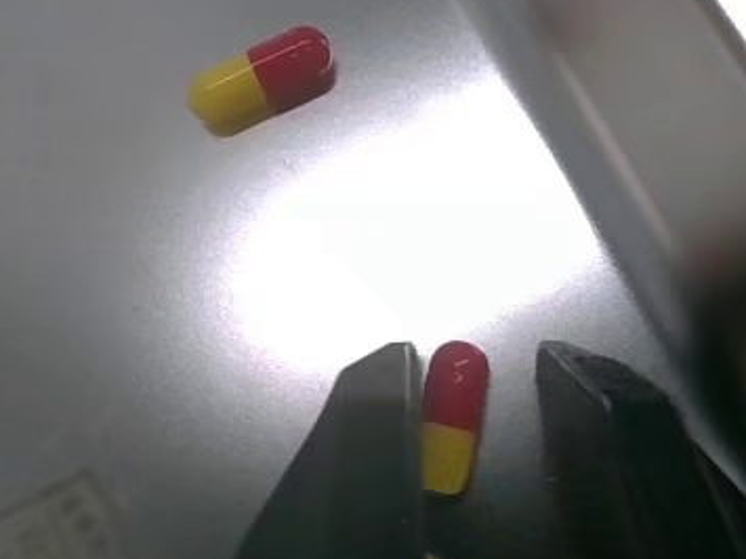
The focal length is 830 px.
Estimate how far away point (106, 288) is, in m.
0.12
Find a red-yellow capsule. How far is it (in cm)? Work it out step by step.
Pixel: (286, 68)
Edges: (196, 112), (330, 51)
Size in the image = sqrt((330 - 196)^2 + (112 - 51)^2) = 147 px
True size: about 2.0 cm
Depth = focal length * true size / size in the image = 830 * 2.0 / 147 = 11.3 cm
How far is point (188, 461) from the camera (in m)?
0.11
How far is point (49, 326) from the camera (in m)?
0.12
